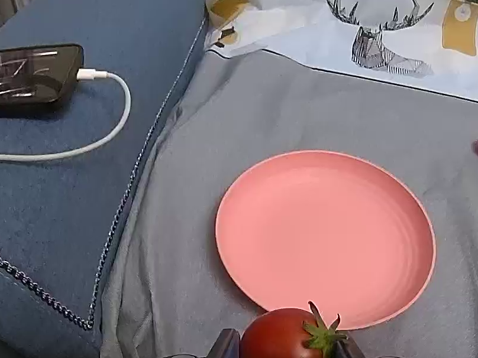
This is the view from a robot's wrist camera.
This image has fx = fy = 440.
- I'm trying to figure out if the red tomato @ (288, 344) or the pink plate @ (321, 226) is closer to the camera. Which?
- the red tomato
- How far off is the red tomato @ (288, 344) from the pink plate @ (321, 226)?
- ~29 centimetres
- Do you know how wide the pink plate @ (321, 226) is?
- ~20 centimetres
